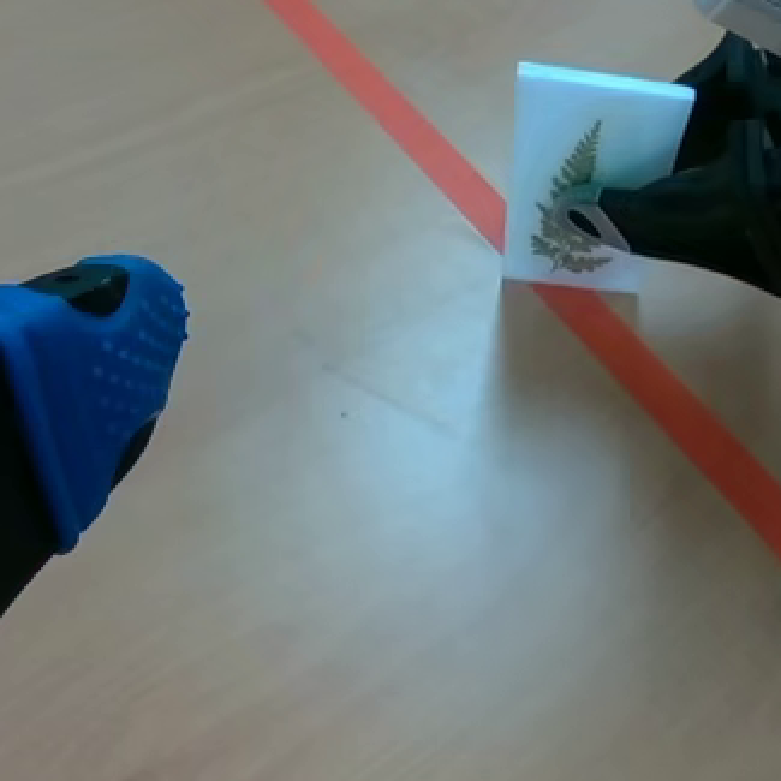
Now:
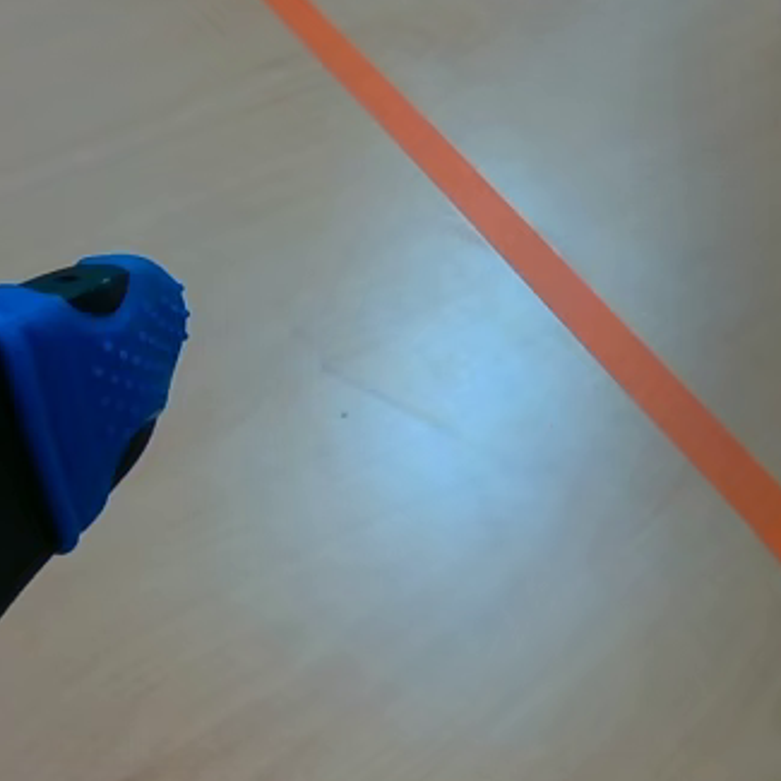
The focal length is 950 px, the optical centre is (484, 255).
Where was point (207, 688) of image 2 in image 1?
[209, 689]
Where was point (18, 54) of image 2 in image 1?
[17, 55]
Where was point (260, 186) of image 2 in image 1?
[260, 187]
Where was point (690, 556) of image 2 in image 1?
[690, 556]
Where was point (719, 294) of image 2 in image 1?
[719, 295]
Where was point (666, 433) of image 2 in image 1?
[666, 434]
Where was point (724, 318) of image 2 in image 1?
[723, 319]
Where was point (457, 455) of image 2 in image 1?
[458, 456]
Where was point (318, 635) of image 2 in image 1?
[319, 636]
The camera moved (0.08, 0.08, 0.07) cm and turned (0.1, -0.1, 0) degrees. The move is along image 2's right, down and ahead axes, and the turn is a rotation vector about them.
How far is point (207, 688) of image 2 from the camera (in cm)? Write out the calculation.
In image 1: (209, 689)
Lens distortion: small
Without the rotation = (209, 689) rotated by (-0.1, 0.1, 0) degrees = (211, 691)
Shift in x = 211 - 207 = 4 px, too small to triangulate
Depth: about 27.9 cm
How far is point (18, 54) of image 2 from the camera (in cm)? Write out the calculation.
In image 1: (17, 55)
Lens distortion: small
Without the rotation = (17, 55) rotated by (-0.1, 0.1, 0) degrees = (19, 57)
Shift in y = 57 - 54 = 3 px, too small to triangulate
Depth: about 45.4 cm
